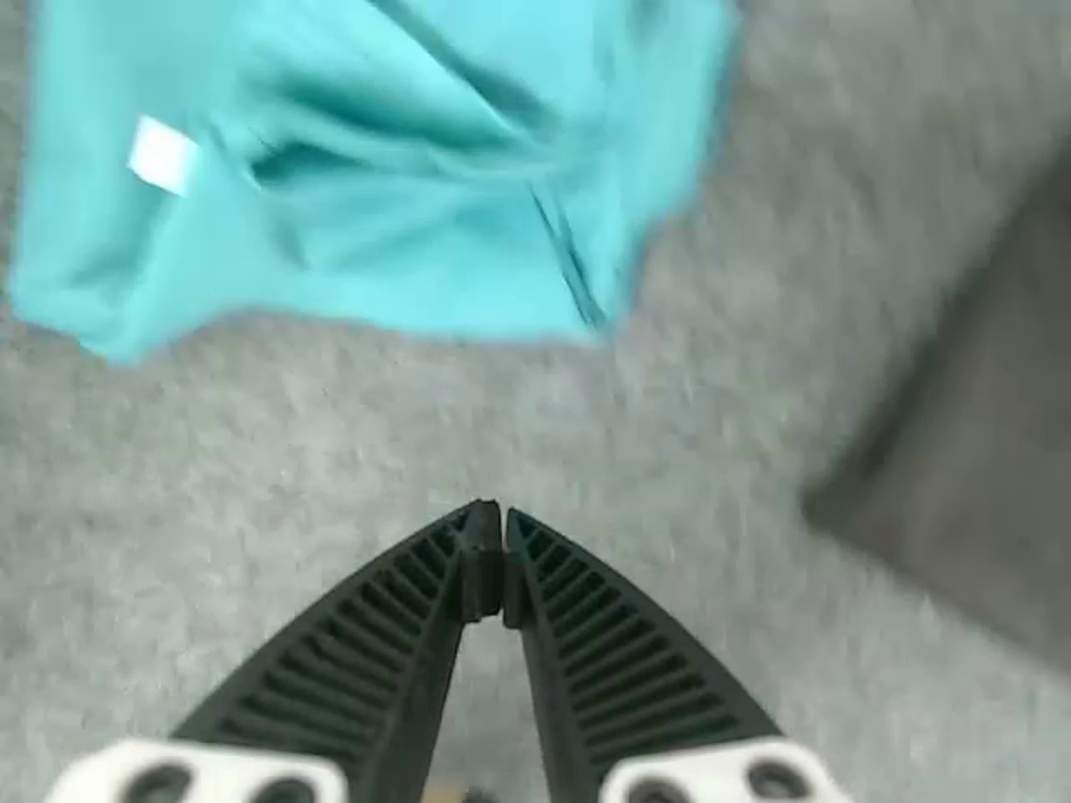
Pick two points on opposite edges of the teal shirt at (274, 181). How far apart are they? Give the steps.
Actual span: about 17.6 cm
Edge pixels: (22, 181), (695, 181)
Apparent span = 695 - 22 = 673 px
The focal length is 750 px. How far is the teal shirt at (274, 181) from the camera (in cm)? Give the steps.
Distance from the camera = focal length * actual span / apparent span = 750 * 17.6 / 673 = 19.6 cm
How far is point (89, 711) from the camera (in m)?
0.262
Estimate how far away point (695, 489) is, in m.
0.249
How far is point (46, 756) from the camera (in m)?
0.265
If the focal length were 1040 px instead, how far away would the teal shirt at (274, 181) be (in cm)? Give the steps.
Distance from the camera = focal length * actual span / apparent span = 1040 * 17.6 / 673 = 27.2 cm
